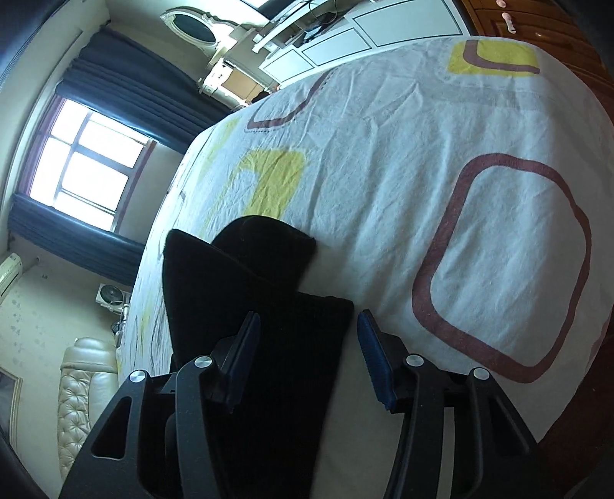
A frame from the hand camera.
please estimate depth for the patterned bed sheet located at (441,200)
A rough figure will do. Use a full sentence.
The range from the camera to the patterned bed sheet located at (441,200) is 12 centimeters.
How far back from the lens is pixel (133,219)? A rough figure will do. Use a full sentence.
Relative to the camera, pixel (133,219) sits at a depth of 243 centimeters.
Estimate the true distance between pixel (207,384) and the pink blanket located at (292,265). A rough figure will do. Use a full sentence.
I can't find the pink blanket in this picture.
